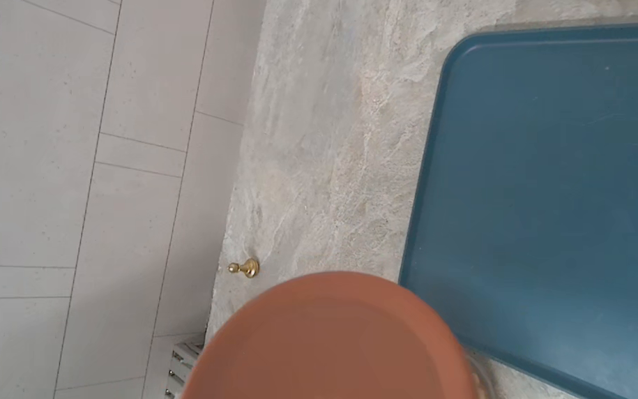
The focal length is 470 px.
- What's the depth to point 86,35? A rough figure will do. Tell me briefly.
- Roughly 26 inches.
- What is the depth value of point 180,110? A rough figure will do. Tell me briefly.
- About 29 inches from the camera.
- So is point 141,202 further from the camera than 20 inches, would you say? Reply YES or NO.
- YES
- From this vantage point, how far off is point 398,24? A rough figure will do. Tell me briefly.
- Somewhere near 21 inches.
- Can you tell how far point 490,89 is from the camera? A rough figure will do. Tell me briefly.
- 17 inches, roughly.
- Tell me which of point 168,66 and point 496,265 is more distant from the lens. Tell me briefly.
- point 168,66
